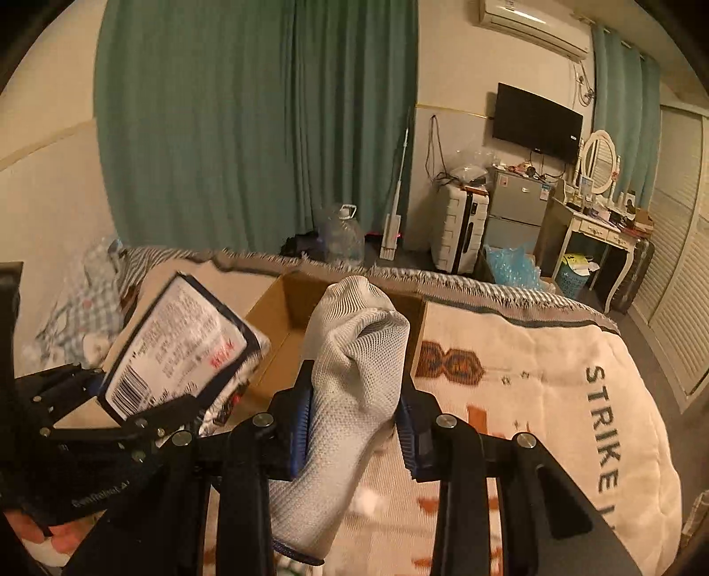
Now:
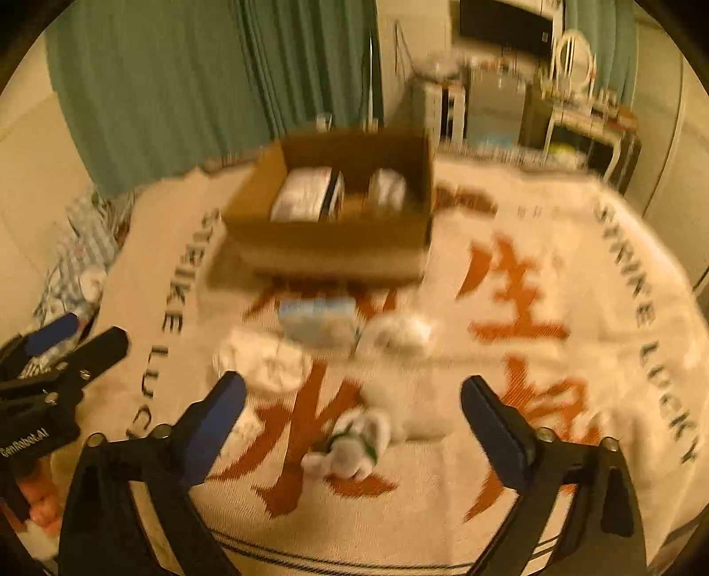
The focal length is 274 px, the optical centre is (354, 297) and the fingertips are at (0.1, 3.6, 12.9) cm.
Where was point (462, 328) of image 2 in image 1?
[411, 501]
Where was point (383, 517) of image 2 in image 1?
out of view
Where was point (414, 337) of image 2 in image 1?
[360, 507]
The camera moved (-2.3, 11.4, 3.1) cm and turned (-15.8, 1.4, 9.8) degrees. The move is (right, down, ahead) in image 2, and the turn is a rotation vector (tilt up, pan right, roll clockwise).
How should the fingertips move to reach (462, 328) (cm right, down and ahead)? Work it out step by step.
Same point in image 1: (411, 501)
Lens distortion: too large to triangulate
Depth ≈ 27.3 cm
Right of the camera ≈ 11.5 cm
Down from the camera ≈ 3.3 cm
From the fingertips = (right, down, depth) − fingertips = (11.5, 3.3, 27.3) − (0.1, 3.6, 12.9) = (11.4, -0.3, 14.4) cm
Would closing now pinch that exact spot? no
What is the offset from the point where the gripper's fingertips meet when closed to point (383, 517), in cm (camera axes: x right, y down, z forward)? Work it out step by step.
Same point in image 1: out of view, so can't triangulate
Depth ≈ 16.7 cm
Right of the camera ≈ 2.4 cm
Down from the camera ≈ 17.7 cm
From the fingertips = (right, down, depth) − fingertips = (2.4, 17.7, 16.7) − (0.1, 3.6, 12.9) = (2.3, 14.1, 3.8) cm
Would closing now pinch that exact spot? no
